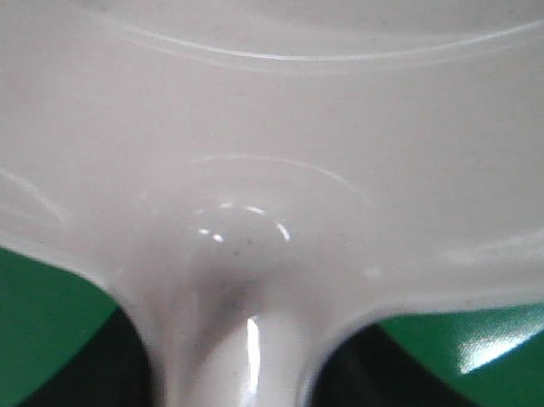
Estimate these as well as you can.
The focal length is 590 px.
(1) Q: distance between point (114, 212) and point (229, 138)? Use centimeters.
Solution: 2.7
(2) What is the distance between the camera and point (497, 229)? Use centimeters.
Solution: 11.0
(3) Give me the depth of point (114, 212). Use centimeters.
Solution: 10.9
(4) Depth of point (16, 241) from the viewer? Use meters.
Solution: 0.117
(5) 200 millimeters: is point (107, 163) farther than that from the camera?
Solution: no
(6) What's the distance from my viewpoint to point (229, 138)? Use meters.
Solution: 0.117
